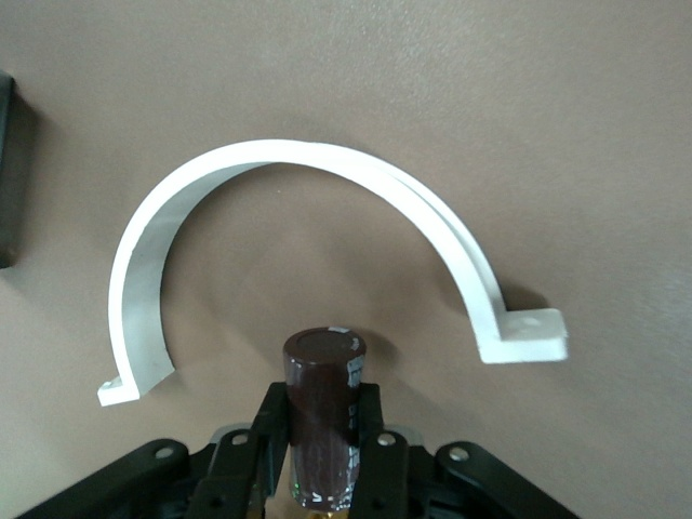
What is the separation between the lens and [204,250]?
0.602ft

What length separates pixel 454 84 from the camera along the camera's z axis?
13.8 cm

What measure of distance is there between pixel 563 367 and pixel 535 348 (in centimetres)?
3.2

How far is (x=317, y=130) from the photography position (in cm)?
15.6

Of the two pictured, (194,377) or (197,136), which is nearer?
(197,136)

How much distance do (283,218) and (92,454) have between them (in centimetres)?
19.2

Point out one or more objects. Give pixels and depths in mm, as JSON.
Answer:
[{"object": "dark brown cylindrical capacitor", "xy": [323, 401], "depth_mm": 138}, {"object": "white half-round pipe clamp", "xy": [292, 151], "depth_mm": 139}]

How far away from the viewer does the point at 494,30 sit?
0.431ft

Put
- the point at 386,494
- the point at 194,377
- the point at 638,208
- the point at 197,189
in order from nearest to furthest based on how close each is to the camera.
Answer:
the point at 386,494 < the point at 638,208 < the point at 197,189 < the point at 194,377

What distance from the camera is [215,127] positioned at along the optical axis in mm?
167

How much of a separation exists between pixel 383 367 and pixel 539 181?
0.302 ft

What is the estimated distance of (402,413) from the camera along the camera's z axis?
6.92 inches

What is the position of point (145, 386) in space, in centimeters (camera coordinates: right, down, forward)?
(-9.3, 5.6, 18.9)

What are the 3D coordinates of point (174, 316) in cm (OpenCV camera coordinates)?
(-8.3, 2.5, 19.8)

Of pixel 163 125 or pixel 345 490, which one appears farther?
pixel 163 125

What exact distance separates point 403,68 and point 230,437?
0.129m

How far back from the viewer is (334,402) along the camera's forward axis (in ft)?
0.454

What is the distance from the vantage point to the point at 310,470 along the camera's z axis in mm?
144
